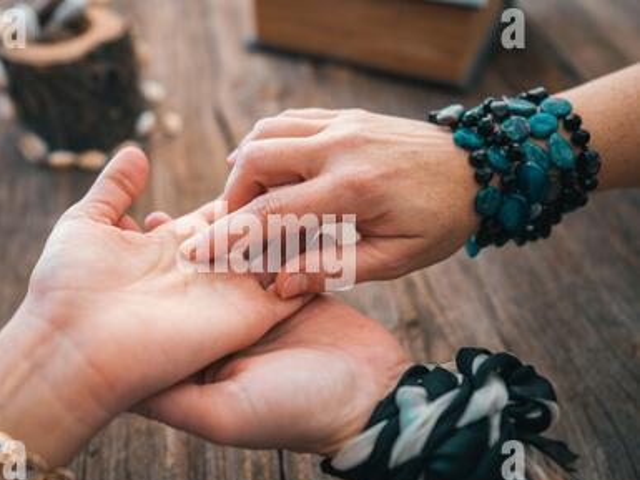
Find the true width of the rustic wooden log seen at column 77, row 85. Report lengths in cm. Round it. 9 centimetres.
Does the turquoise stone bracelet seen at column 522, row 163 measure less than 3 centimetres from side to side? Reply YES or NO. NO.
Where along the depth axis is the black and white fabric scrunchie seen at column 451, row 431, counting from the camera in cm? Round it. 34 centimetres.
